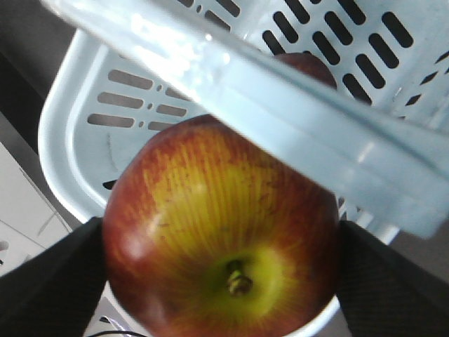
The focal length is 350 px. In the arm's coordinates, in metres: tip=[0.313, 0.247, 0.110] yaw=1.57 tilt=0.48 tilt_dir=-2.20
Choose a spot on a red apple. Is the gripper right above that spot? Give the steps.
Red apple: pixel (222, 239)
Where the gripper would land: (226, 247)
Error right in the picture ~ 0.010 m
Error up in the picture ~ 0.012 m
Picture right, in the arm's axes = (cos(yaw), sin(yaw)) = (cos(1.57), sin(1.57)) = (0.001, 1.000)
Picture up, in the arm's axes = (-sin(yaw), cos(yaw)) = (-1.000, 0.001)
Move = error right * picture right + error up * picture up = 0.010 * (0.001, 1.000) + 0.012 * (-1.000, 0.001) = (-0.012, 0.010) m
Target = tip + move = (0.313, 0.247) + (-0.012, 0.010) = (0.301, 0.257) m
Distance to move = sqrt((-0.012)**2 + 0.010**2) = 0.016 m
Lined up (within 0.02 m)? 0.016 < 0.02, so yes
